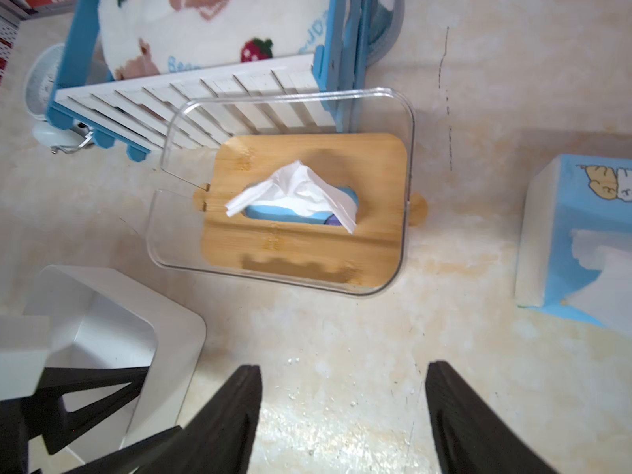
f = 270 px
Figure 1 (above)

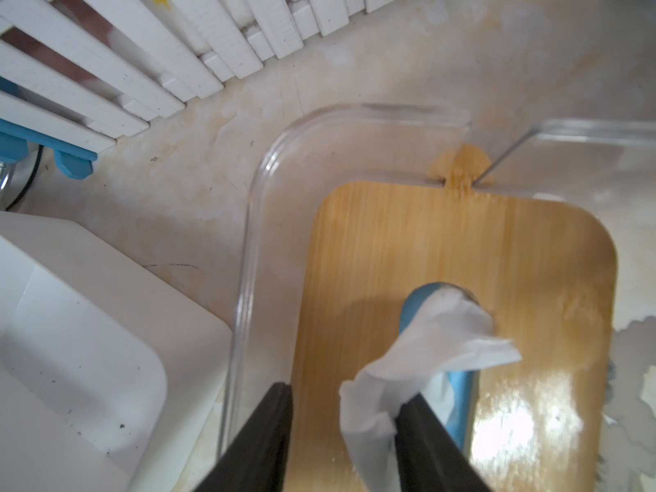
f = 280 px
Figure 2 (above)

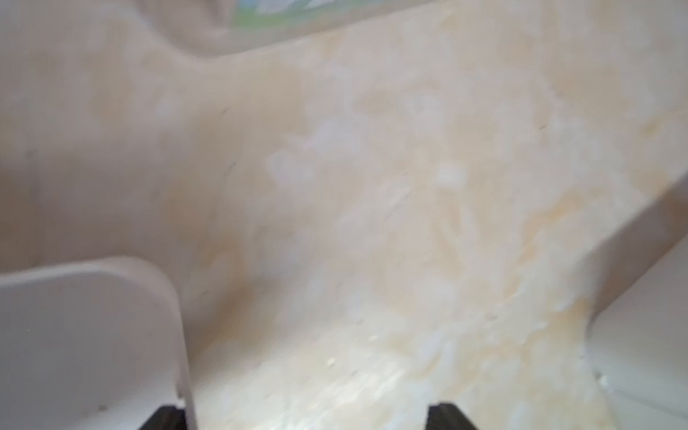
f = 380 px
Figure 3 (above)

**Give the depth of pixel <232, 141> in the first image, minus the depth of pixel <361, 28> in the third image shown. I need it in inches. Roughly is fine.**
3 in

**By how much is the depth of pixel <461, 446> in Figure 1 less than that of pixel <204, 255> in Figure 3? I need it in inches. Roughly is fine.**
3 in

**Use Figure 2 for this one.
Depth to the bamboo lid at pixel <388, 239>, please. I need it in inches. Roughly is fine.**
4 in

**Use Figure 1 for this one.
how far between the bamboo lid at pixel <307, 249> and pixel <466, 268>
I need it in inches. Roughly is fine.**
6 in

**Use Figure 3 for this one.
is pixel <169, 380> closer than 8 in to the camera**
yep

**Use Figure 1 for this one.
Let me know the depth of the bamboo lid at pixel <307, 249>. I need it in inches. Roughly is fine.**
8 in

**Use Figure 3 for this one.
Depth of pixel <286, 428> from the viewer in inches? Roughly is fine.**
6 in

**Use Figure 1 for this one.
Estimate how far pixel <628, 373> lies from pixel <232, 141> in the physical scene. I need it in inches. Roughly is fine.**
14 in

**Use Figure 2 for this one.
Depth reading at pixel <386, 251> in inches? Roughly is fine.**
4 in

